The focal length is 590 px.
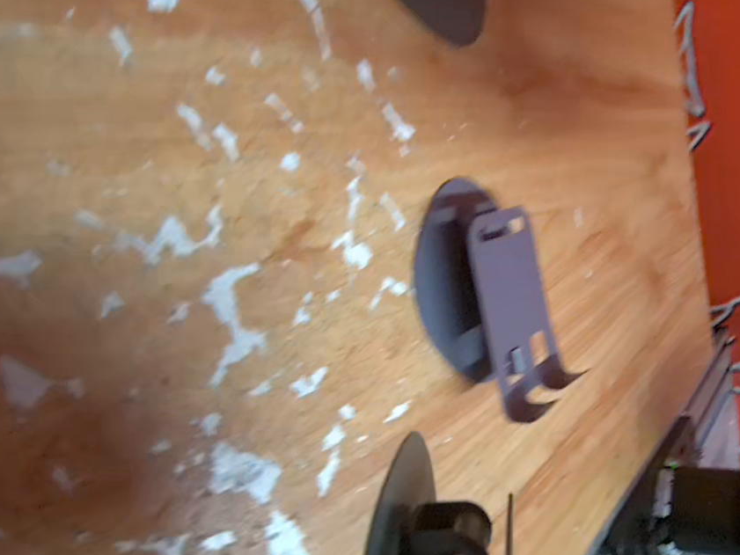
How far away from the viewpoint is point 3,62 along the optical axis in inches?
5.11

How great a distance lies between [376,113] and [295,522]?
0.103m

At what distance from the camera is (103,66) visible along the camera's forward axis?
0.138 metres

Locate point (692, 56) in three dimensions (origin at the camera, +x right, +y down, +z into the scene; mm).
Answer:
(317, -204, 554)

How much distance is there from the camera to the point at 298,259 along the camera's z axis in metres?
0.154

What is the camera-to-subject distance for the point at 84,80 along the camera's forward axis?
13.6cm

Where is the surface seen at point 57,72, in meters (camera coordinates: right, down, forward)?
(-0.057, -0.035, 0.134)

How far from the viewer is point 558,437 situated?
0.260 metres

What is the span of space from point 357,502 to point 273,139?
0.284ft

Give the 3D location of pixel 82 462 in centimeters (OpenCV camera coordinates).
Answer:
(-5.3, 3.4, 12.5)

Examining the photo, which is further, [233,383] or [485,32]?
[485,32]

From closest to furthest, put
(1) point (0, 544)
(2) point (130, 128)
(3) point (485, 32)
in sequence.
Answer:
(1) point (0, 544) → (2) point (130, 128) → (3) point (485, 32)

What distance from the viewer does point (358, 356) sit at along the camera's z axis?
0.521 ft

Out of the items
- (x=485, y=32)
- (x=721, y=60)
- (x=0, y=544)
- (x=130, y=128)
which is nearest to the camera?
(x=0, y=544)

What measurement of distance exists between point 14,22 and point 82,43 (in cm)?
1.0

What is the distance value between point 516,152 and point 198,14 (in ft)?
0.359

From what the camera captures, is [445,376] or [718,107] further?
[718,107]

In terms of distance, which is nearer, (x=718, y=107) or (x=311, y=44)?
(x=311, y=44)

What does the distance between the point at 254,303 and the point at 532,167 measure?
0.125 meters

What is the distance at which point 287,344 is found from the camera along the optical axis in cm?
14.9

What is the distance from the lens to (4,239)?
0.411 feet

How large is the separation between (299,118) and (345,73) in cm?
2.0

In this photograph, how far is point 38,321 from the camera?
0.125 meters
